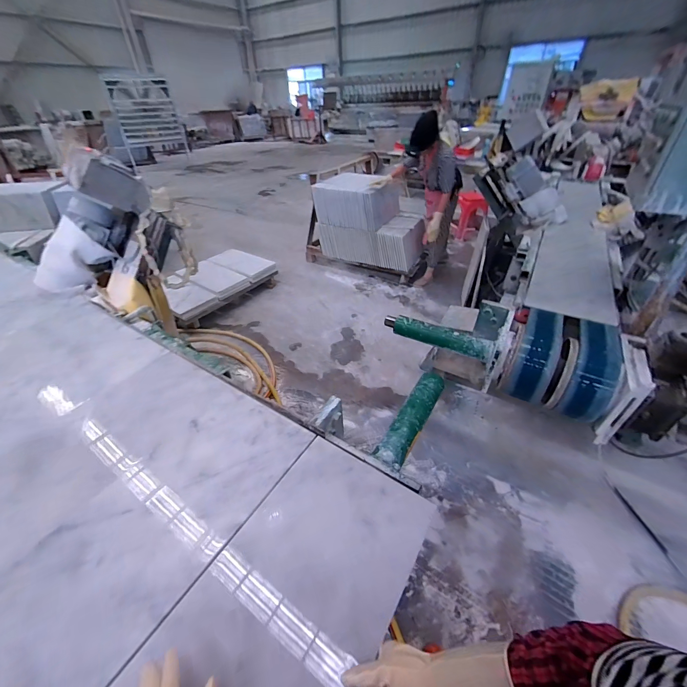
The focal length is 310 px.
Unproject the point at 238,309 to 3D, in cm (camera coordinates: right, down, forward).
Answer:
(-92.7, -30.2, 276.0)

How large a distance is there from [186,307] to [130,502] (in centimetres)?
196.8

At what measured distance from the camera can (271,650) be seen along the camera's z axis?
1.520 ft

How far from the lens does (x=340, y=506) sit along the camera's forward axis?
63.2cm

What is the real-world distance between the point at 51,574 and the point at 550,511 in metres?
1.64

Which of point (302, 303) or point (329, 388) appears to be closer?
point (329, 388)

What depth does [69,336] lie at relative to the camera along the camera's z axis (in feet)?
3.68

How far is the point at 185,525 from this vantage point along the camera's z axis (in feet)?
1.96

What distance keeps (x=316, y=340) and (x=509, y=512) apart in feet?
4.87

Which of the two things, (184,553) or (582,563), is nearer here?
(184,553)

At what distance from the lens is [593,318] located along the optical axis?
1.31 meters

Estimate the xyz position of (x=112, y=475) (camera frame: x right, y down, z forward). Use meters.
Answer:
(-0.507, 0.291, 0.685)

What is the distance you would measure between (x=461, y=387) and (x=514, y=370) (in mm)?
840

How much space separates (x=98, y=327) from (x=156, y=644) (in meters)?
1.05

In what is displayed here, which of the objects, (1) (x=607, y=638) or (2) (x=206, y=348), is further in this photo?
(2) (x=206, y=348)

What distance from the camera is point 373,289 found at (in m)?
2.87

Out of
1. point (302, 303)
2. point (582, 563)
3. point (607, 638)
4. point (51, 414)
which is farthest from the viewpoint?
point (302, 303)

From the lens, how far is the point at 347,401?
1830 millimetres

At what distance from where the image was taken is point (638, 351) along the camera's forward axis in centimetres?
110.3

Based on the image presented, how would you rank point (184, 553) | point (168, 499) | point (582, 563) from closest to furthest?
1. point (184, 553)
2. point (168, 499)
3. point (582, 563)

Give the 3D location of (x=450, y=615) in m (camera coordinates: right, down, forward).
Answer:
(0.366, 0.929, 1.064)

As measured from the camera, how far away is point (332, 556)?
1.894 ft

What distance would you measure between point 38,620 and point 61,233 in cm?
129.2
